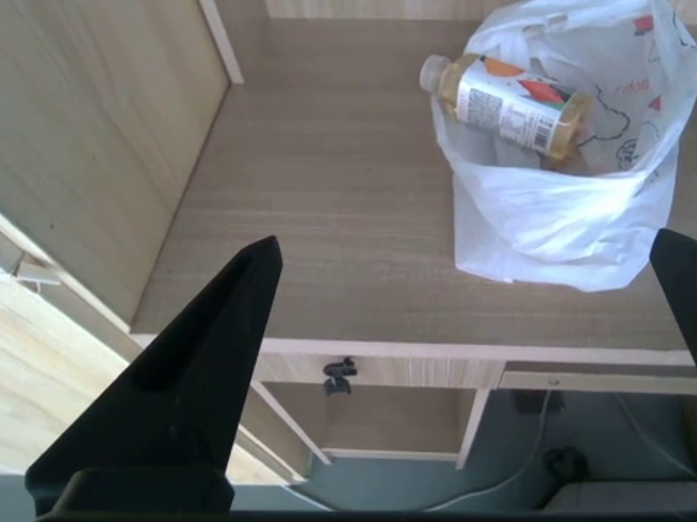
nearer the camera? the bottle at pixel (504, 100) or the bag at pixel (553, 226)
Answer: the bag
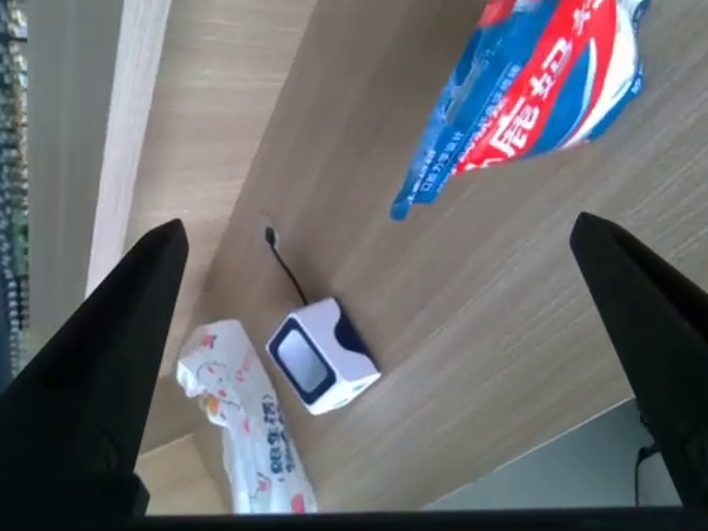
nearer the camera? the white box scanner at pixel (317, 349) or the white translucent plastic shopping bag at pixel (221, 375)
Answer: the white box scanner
